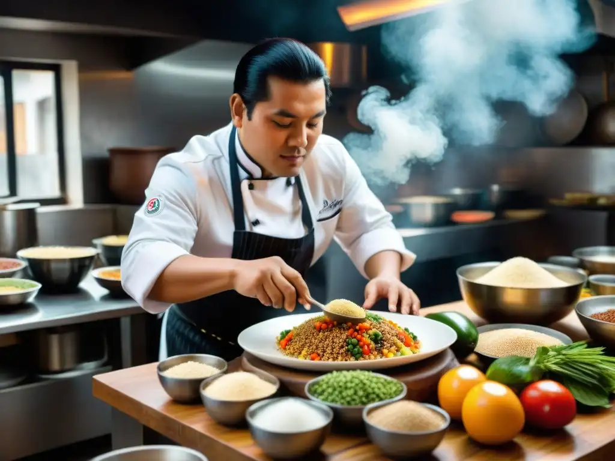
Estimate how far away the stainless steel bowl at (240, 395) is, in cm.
125.2
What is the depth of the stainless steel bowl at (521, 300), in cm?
198.7
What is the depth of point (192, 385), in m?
1.377
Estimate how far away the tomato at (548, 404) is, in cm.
129.7
